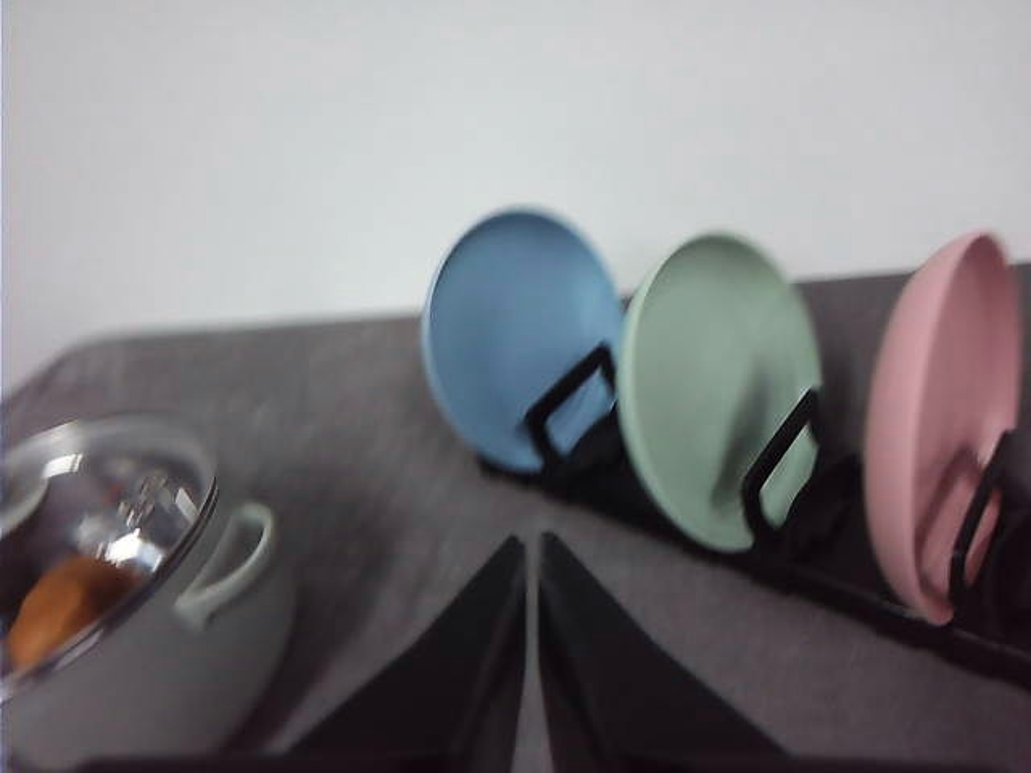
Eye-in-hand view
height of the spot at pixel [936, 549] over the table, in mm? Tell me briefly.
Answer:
The spot at pixel [936, 549] is 51 mm above the table.
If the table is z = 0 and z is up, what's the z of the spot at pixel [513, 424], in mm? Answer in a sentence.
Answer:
Measured up from the table, the spot at pixel [513, 424] is at 53 mm.
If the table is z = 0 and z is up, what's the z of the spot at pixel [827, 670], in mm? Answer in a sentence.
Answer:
Relative to the table, the height of the spot at pixel [827, 670] is 0 mm.
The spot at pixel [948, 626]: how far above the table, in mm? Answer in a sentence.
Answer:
Relative to the table, the height of the spot at pixel [948, 626] is 24 mm.
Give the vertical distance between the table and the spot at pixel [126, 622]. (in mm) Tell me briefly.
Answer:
The spot at pixel [126, 622] is 132 mm above the table.
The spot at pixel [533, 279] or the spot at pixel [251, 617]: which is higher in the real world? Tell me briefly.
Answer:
The one that's higher is the spot at pixel [533, 279].
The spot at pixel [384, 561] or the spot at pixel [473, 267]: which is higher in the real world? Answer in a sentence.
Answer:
Of the spot at pixel [384, 561] and the spot at pixel [473, 267], the spot at pixel [473, 267] is higher.
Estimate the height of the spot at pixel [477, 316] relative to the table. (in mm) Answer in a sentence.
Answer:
Relative to the table, the height of the spot at pixel [477, 316] is 137 mm.
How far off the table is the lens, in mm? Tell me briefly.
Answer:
The camera is 382 mm above the table.
